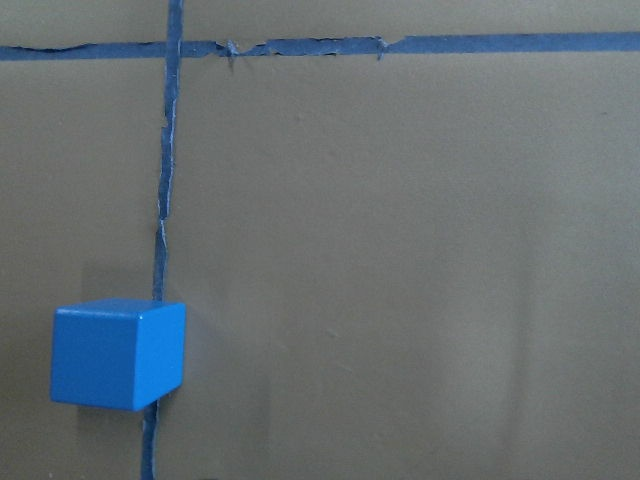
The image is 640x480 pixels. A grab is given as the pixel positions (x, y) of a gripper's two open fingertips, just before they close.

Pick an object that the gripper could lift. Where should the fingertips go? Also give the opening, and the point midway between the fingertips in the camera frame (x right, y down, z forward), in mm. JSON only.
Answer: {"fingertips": [[115, 418], [145, 272]], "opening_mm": 86, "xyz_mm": [-108, 61, 262]}

